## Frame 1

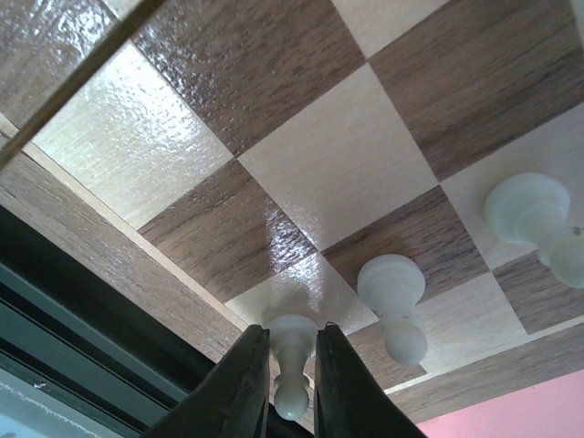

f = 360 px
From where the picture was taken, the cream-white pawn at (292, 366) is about 8.9cm away.
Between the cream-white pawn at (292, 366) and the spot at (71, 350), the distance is 11.5cm.
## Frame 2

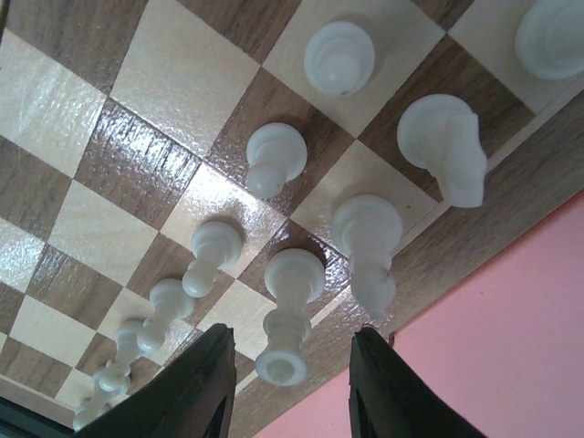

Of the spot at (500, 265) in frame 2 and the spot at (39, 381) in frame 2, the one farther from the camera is the spot at (39, 381) in frame 2.
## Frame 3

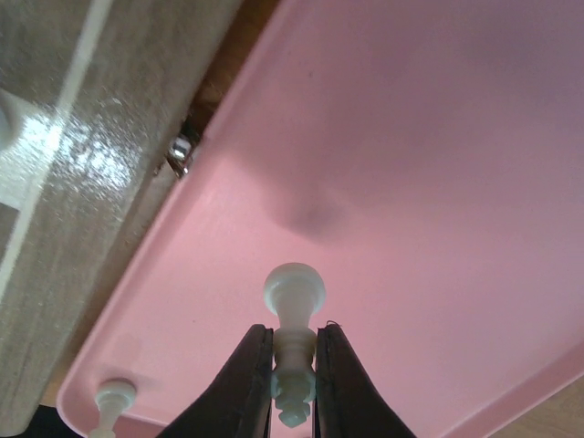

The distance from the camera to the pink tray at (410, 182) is 13.0cm.
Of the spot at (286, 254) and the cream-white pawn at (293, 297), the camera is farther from the spot at (286, 254).
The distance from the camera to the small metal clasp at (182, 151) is 10.2cm.
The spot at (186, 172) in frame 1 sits 7.4cm from the camera.
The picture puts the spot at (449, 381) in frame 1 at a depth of 11.3cm.
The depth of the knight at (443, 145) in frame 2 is 6.9cm.
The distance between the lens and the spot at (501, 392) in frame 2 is 16.2cm.
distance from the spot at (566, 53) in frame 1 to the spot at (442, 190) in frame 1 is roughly 3.1cm
